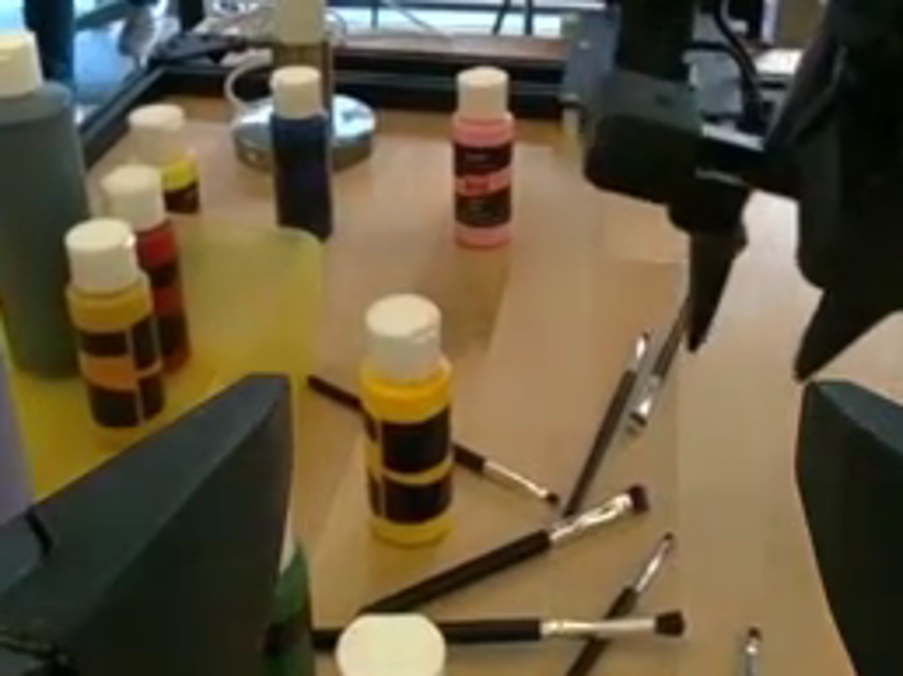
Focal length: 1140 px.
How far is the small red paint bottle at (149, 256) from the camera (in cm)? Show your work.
Real size ≈ 10.1 cm
Edges: (128, 165), (176, 369)
Size in pixels = √((176 − 128)² + (369 − 165)²) = 210 px
Distance = focal length × real size ÷ size in pixels = 1140 × 10.1 ÷ 210 = 54.8 cm
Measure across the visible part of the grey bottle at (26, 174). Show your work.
Real size ≈ 16.5 cm
Edges: (2, 31), (60, 377)
Size in pixels = √((60 − 2)² + (377 − 31)²) = 351 px
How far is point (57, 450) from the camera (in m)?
0.500
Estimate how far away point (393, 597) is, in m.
0.421
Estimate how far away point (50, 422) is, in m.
0.516
